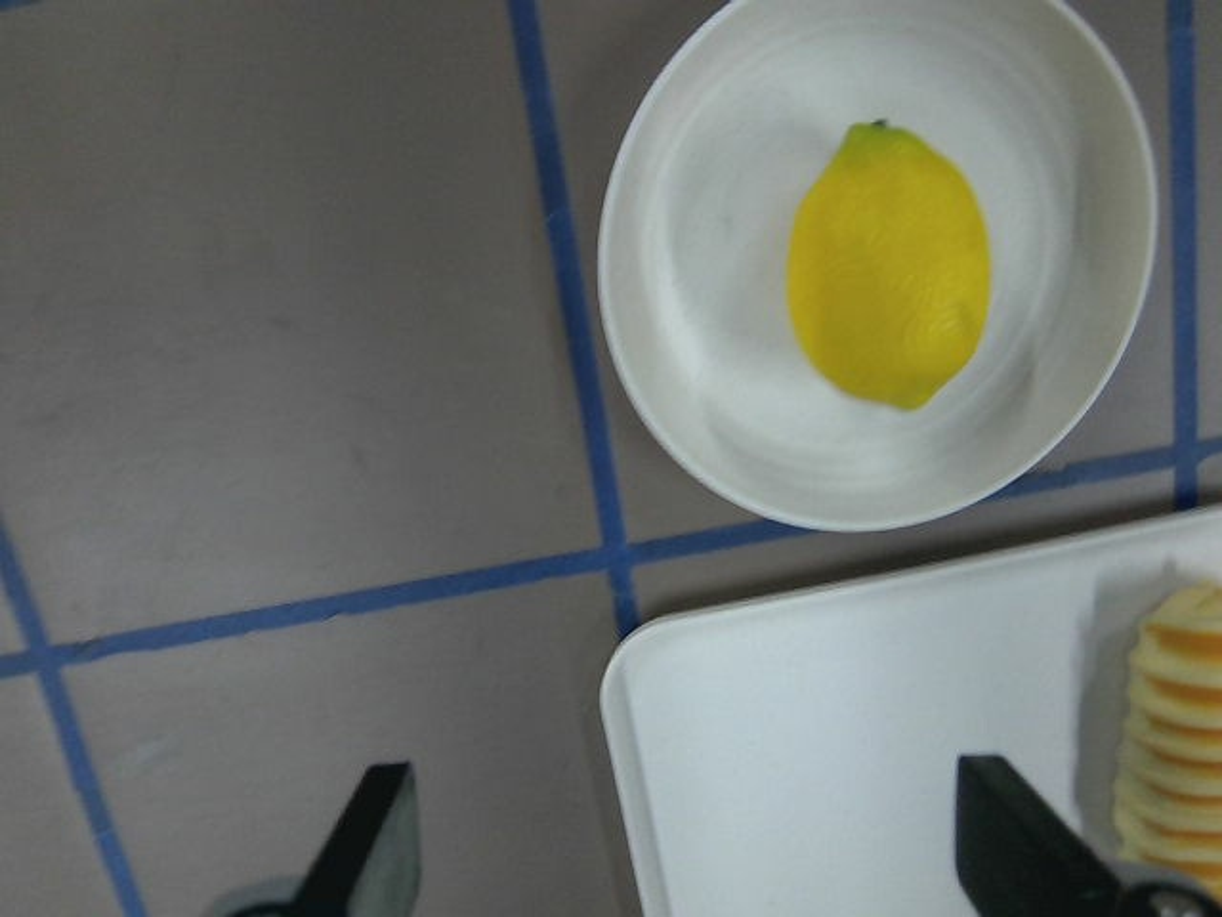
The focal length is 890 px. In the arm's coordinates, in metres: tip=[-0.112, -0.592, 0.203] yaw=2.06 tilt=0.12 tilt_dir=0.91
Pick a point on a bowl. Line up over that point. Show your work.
Bowl: pixel (1007, 85)
Spot straight below the gripper: (624, 502)
Offset right in the image ~ 0.139 m
Offset up in the image ~ 0.152 m
Image right, in the arm's axes = (cos(yaw), sin(yaw)) = (cos(2.06), sin(2.06)) = (-0.470, 0.883)
Image up, in the arm's axes = (-sin(yaw), cos(yaw)) = (-0.883, -0.470)
Move = offset right * image right + offset up * image up = 0.139 * (-0.470, 0.883) + 0.152 * (-0.883, -0.470) = (-0.200, 0.051) m
New position = tip + move = (-0.112, -0.592) + (-0.200, 0.051) = (-0.312, -0.541) m
Distance to move = sqrt((-0.200)**2 + 0.051**2) = 0.206 m
Lined up before moving (within 0.02 m)? 0.206 >= 0.02, so no
